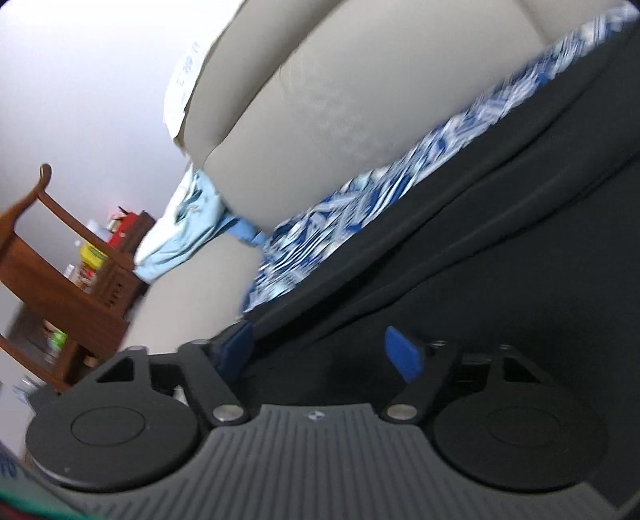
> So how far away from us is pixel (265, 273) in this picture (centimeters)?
It's about 55.7 centimeters away.
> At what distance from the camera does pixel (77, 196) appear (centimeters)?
Roughly 121.2 centimeters from the viewpoint.
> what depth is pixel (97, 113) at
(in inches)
About 35.7 inches from the camera.
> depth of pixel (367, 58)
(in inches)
That's 14.1 inches.
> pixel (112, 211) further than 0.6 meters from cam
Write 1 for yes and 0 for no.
1
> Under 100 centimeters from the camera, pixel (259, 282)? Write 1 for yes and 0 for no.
1
